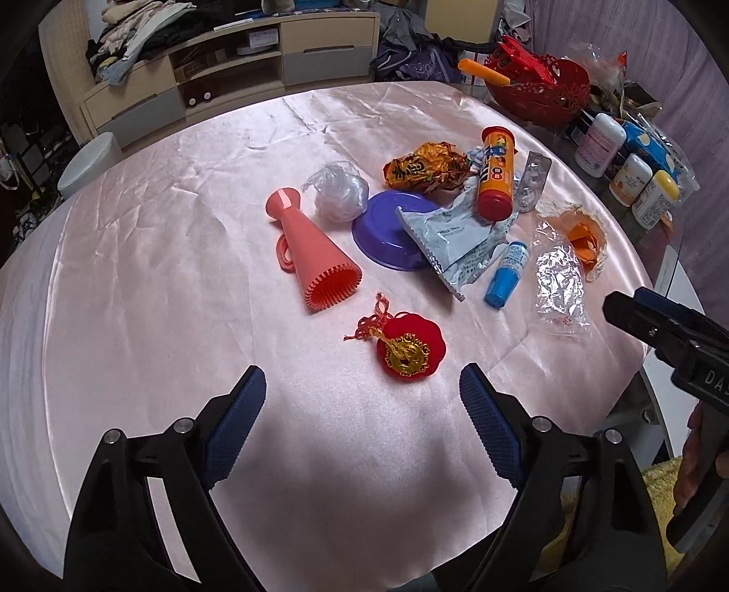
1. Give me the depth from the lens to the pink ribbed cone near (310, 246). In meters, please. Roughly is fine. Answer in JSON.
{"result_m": 0.17}
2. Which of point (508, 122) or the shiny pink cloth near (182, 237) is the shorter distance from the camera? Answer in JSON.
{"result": "shiny pink cloth near (182, 237)"}
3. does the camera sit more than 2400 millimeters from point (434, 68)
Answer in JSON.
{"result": false}
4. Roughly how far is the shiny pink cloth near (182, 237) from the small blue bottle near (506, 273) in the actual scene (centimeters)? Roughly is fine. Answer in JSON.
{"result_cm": 26}
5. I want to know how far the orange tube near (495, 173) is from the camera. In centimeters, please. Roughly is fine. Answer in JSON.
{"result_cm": 18}
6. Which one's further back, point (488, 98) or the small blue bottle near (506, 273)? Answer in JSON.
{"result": "point (488, 98)"}
